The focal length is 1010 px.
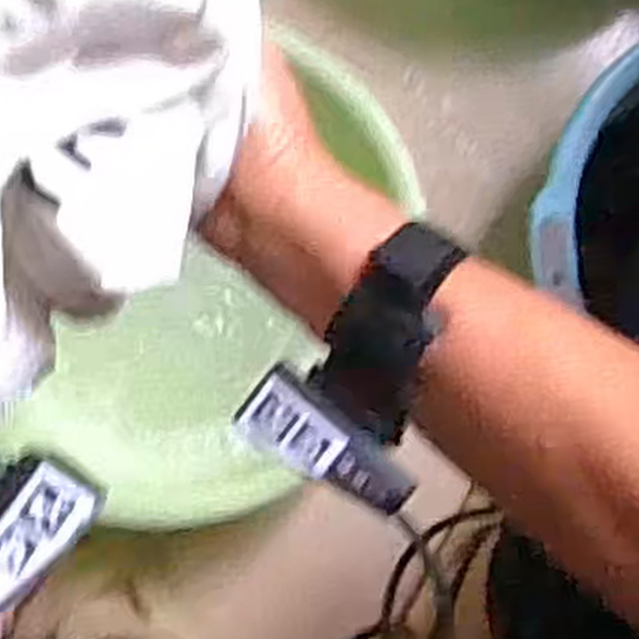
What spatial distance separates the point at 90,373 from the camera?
28.45 inches

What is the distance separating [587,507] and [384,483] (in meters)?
0.07

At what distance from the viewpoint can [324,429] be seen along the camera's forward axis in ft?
1.21

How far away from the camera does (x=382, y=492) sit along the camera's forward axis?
1.197 feet

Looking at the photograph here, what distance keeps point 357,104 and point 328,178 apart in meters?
0.29

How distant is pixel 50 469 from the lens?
0.35 metres

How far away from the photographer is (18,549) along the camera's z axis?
0.35m

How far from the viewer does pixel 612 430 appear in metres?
0.32

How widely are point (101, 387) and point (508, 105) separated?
36.7 centimetres

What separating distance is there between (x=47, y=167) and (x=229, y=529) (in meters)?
0.49

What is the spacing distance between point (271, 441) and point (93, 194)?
11.3 centimetres

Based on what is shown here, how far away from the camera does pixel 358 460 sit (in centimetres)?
36.7

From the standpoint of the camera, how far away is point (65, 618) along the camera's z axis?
71.3 cm

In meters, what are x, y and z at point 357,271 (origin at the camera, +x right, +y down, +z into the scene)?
(0.014, -0.017, 0.358)

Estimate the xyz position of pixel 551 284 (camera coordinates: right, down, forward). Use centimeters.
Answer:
(15.2, -2.3, 65.7)

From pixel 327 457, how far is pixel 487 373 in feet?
0.23

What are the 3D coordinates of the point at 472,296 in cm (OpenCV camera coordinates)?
(5.3, -0.8, 34.7)

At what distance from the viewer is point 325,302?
14.71 inches
